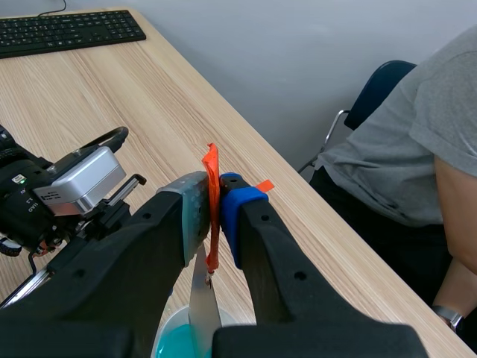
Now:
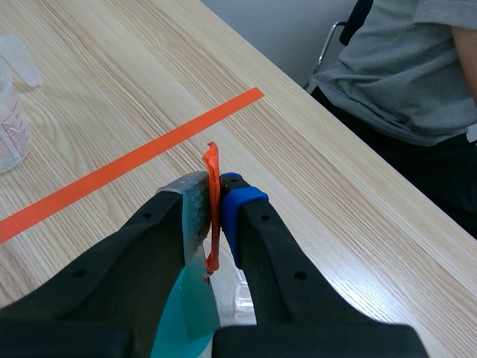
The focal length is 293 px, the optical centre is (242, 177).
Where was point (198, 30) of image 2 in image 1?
[226, 130]
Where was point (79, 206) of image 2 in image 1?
hidden
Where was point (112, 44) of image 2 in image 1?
[162, 141]
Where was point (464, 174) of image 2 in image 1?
[449, 253]
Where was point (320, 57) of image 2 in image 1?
[327, 137]
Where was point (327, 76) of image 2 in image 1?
[333, 158]
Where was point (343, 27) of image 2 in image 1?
[347, 114]
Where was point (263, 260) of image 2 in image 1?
on the gripper
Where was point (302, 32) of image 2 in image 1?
[313, 112]
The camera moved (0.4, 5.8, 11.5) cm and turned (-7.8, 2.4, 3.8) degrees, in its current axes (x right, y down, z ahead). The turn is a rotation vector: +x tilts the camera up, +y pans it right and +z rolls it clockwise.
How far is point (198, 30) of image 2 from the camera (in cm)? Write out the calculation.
Same point in image 1: (226, 130)
Lens distortion: small
Without the rotation = (226, 130) rotated by (7.8, -2.4, -3.8) degrees = (208, 89)
Disparity in y = 89 - 30 = 59 px
Pixels from centre = 89 - 177 = -88 px
Depth = (focal length * move down - pixels from centre * move ahead) / disparity = (293 * 5.8 - (-88) * 11.5) / 59 = (1699.4 - (-1012)) / 59 = 2711.4 / 59 = 46.0 cm
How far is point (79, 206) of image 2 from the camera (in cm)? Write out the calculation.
Same point in image 1: hidden, so can't triangulate
Depth ~ 28.1 cm
